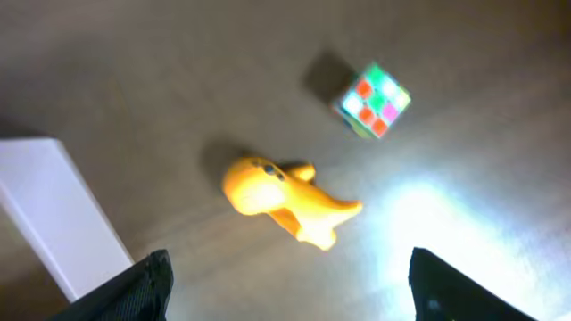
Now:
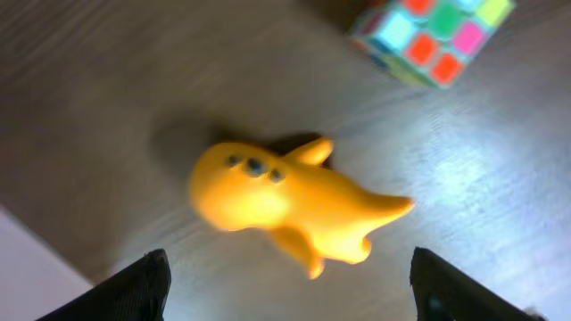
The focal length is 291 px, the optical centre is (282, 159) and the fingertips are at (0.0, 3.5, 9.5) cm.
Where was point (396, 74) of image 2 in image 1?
[356, 130]
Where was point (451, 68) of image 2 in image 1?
[382, 127]
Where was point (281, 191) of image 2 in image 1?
[283, 187]
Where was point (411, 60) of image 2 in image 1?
[361, 120]
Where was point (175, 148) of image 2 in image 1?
[214, 160]
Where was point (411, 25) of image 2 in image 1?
[359, 101]
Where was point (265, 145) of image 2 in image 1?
[274, 163]
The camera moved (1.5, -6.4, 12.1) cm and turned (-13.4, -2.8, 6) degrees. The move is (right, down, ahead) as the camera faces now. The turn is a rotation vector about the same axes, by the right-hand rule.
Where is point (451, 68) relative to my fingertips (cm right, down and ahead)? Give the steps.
Match in image 1: (382, 127)
Lens distortion: small
With the camera's turn undone = (382, 127) rotated by (13.4, 2.8, -6) degrees = (397, 41)
Shift in x = 397 − 451 = -54 px
Pixels from centre = 397 − 282 = 115 px
Depth = (focal length × move right − pixels from centre × move ahead) / shift = (291 × 1.5 − 115 × 12.1) / (-54) = (436.5 − 1391.5) / (-54) = -955 / (-54) = 17.7 cm
Right of the camera = (x − centre x) × depth / focal length = (451 − 282) × 17.7 / 291 = 10.3 cm
Down from the camera = (y − centre y) × depth / focal length = (68 − 159) × 17.7 / 291 = -5.5 cm
Offset = (right, down, depth) − fingertips = (10.3, -5.5, 17.7) − (0.0, 3.5, 9.5) = (10.3, -9.0, 8.2) cm
Between the fingers? no
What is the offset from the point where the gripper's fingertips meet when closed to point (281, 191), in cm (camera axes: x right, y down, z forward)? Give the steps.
Match in image 1: (283, 187)
Lens distortion: small
With the camera's turn undone = (283, 187) rotated by (13.4, 2.8, -6) degrees = (297, 118)
Shift in y = 118 − 191 = -73 px
Pixels from centre = 118 − 159 = -41 px
Depth = (focal length × move down − pixels from centre × move ahead) / shift = (291 × (-6.4) − (-41) × 12.1) / (-73) = (-1862.4 − (-496.1)) / (-73) = -1366.3 / (-73) = 18.7 cm
Right of the camera = (x − centre x) × depth / focal length = (281 − 282) × 18.7 / 291 = -0.1 cm
Down from the camera = (y − centre y) × depth / focal length = (191 − 159) × 18.7 / 291 = 2.1 cm
Offset = (right, down, depth) − fingertips = (-0.1, 2.1, 18.7) − (0.0, 3.5, 9.5) = (-0.1, -1.4, 9.2) cm
Between the fingers? no
